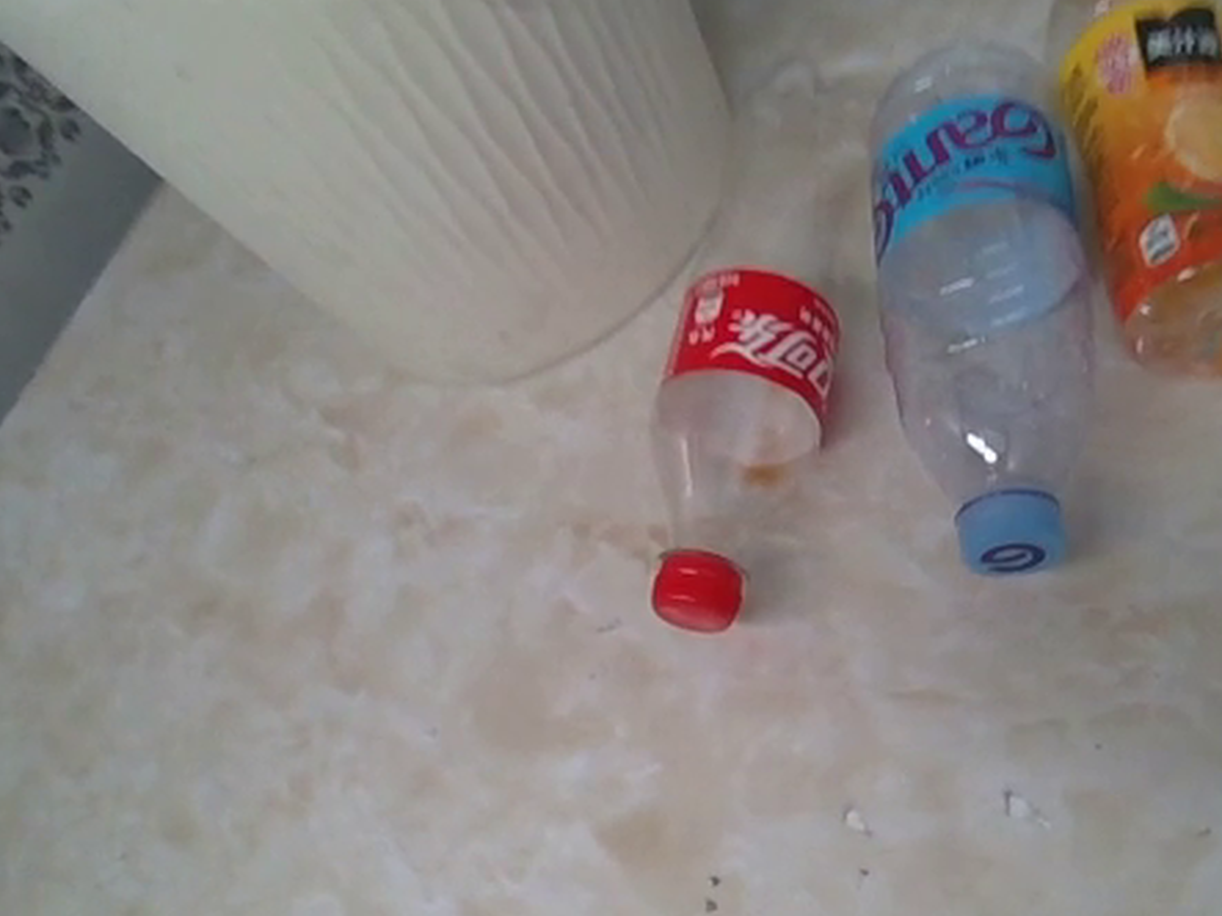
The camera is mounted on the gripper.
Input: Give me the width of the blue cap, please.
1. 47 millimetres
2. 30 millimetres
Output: 2
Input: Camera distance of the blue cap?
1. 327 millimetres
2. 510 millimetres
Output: 1
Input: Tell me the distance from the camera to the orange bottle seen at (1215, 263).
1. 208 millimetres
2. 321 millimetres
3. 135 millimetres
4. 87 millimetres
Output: 2
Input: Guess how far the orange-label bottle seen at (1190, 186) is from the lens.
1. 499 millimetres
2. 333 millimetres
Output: 2
